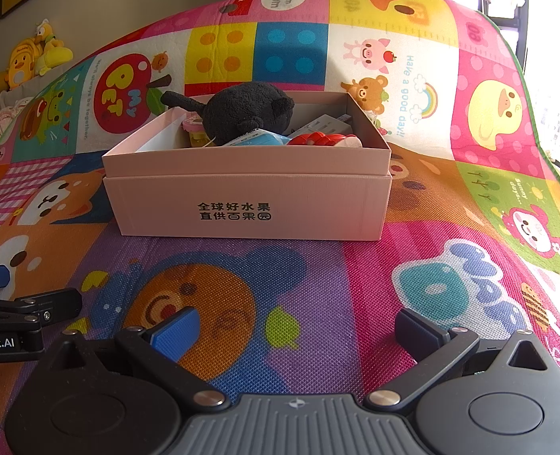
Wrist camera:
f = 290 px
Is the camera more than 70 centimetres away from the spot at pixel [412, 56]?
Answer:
no
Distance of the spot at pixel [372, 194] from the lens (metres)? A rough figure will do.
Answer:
0.18 metres or so.
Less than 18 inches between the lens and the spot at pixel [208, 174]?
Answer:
yes
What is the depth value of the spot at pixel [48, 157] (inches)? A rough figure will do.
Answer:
About 16 inches from the camera.
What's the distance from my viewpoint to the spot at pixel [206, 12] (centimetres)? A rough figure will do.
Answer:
Estimated at 38 centimetres.
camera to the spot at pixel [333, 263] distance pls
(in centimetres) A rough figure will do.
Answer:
It's roughly 19 centimetres from the lens.
